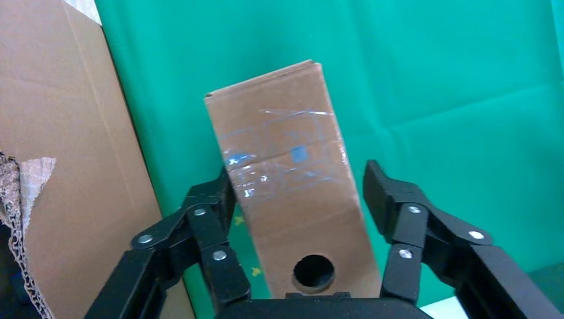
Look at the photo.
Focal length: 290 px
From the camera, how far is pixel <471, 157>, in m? 0.415 metres
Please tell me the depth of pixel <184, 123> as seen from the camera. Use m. 0.388 metres
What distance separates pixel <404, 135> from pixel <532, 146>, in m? 0.201 metres
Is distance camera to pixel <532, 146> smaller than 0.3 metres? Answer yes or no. No
